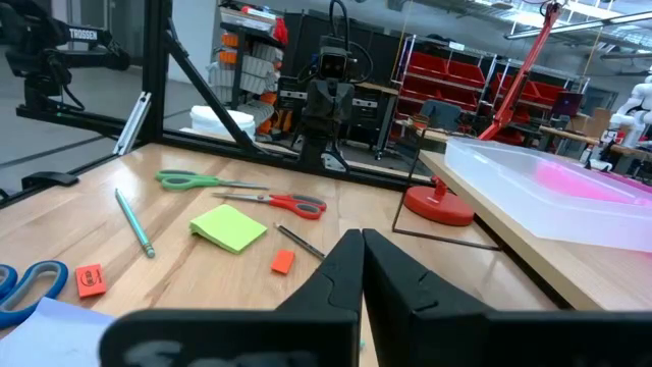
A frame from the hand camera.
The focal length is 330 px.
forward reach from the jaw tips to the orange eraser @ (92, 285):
15.4 cm
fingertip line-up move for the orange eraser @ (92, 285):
22.9 cm left, then 13.9 cm down
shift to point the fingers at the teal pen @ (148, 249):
21.3 cm left, then 14.3 cm down
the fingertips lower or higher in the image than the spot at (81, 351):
higher
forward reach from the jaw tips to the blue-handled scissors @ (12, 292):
12.8 cm
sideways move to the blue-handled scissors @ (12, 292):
27.4 cm left
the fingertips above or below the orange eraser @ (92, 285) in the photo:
above
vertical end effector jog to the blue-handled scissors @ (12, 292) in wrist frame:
12.4 cm down
